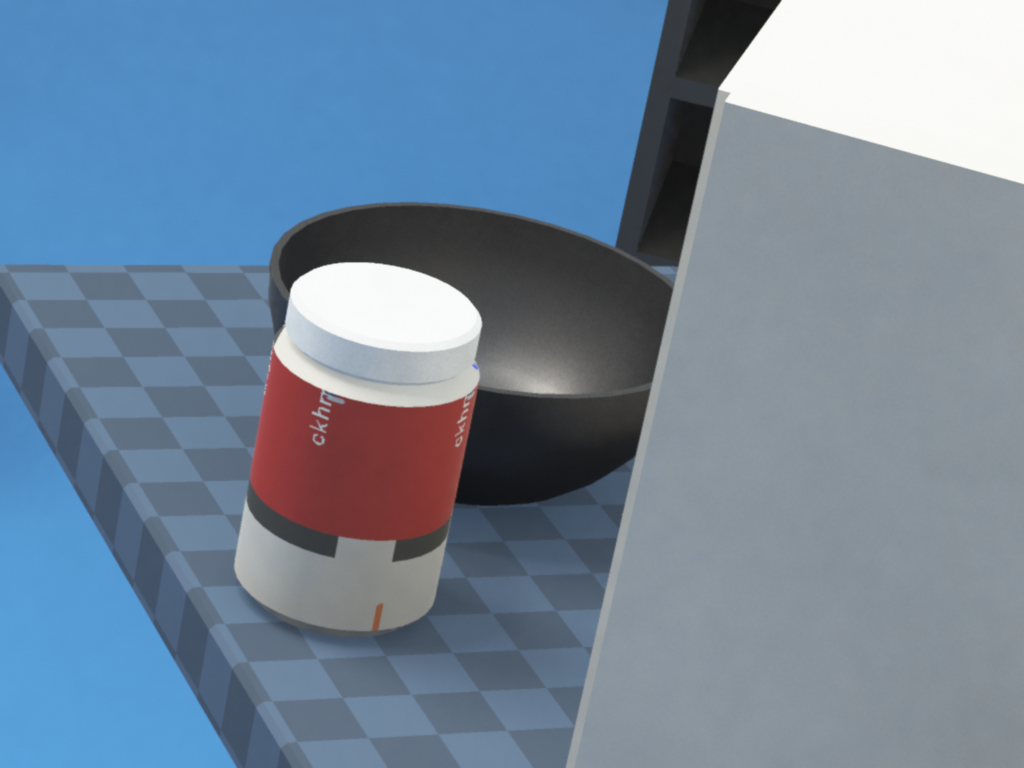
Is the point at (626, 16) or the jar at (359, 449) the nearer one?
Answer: The jar at (359, 449)
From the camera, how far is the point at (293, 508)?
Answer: 1.19 metres
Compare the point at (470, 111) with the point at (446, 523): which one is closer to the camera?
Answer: The point at (446, 523)
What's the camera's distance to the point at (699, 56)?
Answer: 2.94 metres
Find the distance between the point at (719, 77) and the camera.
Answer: 2.91 metres
